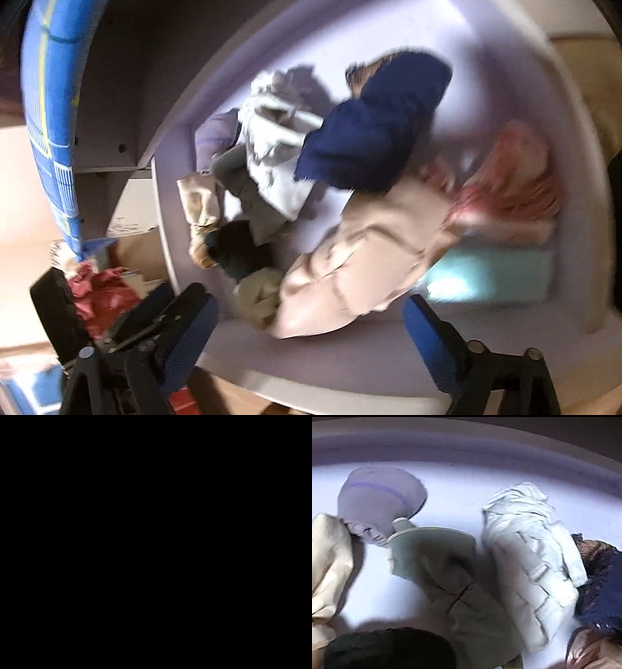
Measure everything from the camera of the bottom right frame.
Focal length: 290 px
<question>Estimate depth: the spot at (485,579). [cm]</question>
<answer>32.1 cm.</answer>
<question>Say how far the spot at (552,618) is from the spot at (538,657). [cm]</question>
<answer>5.6 cm.</answer>
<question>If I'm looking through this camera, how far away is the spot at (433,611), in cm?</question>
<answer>28.2 cm.</answer>
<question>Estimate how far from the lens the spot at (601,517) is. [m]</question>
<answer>0.455 m.</answer>
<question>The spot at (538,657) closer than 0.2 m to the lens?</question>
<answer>No.</answer>
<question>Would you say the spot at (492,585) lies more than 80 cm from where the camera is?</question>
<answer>No.</answer>
